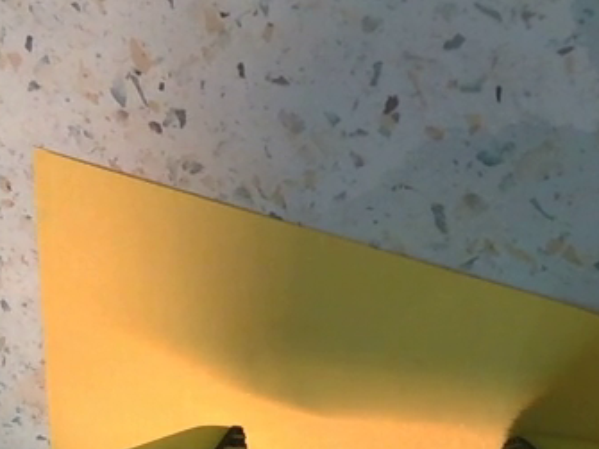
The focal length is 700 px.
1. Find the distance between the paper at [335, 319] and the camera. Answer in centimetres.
around 9.6 cm
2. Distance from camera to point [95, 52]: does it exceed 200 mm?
no
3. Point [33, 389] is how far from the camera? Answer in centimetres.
around 13.2 cm
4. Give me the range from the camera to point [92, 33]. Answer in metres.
around 0.099 m
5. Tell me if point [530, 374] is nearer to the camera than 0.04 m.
no
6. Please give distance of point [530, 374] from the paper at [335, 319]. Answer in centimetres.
around 2.7 cm
